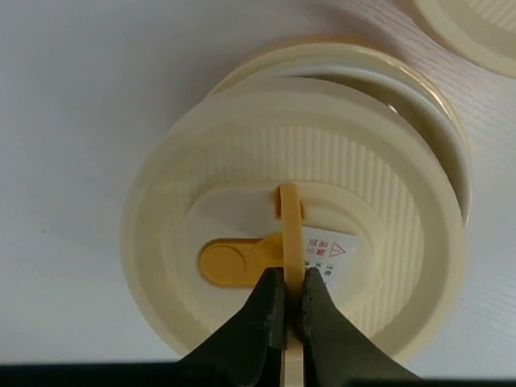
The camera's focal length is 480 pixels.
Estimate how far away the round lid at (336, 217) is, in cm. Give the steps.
Real size ≈ 11.0 cm
Opposite edges: (124, 212), (462, 221)
Size in pixels = √((462 - 124)² + (221 - 212)²) = 338 px
Distance from the camera = focal length × real size / size in pixels = 480 × 11.0 / 338 = 15.6 cm
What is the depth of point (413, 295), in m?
0.167
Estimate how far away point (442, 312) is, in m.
0.163
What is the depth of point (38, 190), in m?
0.240
